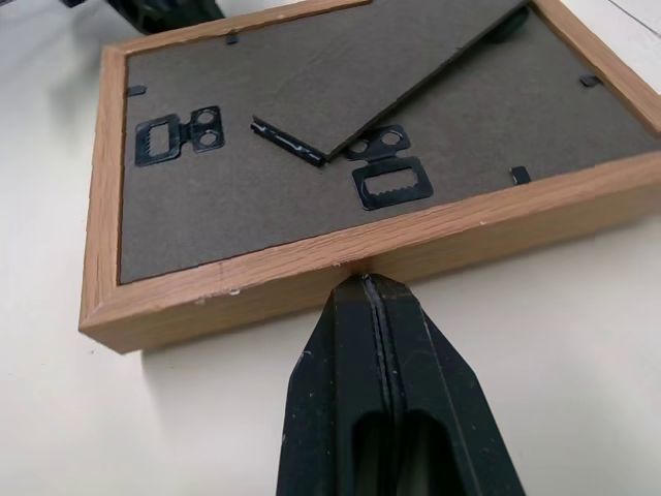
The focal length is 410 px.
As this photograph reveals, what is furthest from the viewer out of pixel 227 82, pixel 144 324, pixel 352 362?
pixel 227 82

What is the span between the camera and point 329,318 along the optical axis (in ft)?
0.26

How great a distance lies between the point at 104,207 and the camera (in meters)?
0.11

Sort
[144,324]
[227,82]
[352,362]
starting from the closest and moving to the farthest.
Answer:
[352,362] → [144,324] → [227,82]

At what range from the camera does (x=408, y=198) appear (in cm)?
10.5

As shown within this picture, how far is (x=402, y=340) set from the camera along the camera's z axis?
0.220ft

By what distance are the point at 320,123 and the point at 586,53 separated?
0.10 m

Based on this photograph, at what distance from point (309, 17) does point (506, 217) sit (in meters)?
0.12

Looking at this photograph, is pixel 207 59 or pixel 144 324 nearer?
pixel 144 324

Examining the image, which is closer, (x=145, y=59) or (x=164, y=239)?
(x=164, y=239)

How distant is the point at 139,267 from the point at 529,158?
10.6 cm

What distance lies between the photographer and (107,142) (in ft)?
0.41

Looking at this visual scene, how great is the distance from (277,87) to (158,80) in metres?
0.05

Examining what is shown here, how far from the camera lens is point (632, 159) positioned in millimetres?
107

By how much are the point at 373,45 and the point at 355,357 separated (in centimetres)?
11.9

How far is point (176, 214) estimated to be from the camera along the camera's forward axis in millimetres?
109

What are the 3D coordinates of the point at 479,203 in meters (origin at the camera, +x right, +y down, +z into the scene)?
(0.039, -0.011, 0.103)

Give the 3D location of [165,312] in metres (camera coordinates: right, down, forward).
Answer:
(-0.037, 0.015, 0.095)

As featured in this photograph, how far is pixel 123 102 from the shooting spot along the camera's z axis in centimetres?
13.8

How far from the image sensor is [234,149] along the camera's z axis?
12.1 centimetres

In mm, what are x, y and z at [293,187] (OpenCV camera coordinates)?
(-8, -16, 110)

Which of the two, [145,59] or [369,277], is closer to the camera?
[369,277]

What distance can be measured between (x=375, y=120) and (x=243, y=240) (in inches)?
2.25
